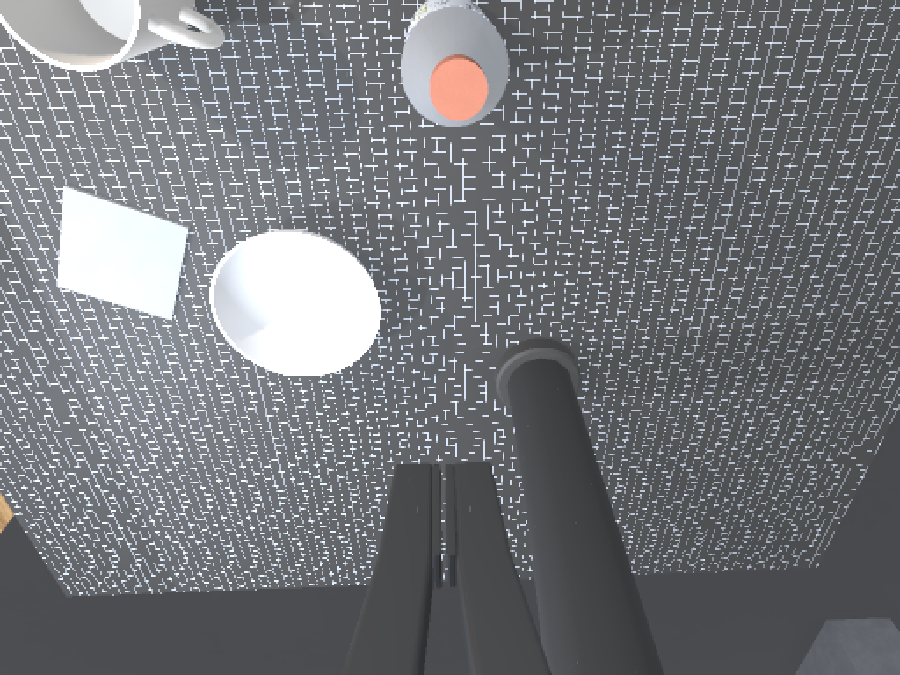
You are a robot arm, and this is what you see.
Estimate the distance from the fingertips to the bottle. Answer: Roughly 0.235 meters.
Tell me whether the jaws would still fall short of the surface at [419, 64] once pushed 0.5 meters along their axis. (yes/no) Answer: No
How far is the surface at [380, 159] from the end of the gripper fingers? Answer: approx 0.422 meters
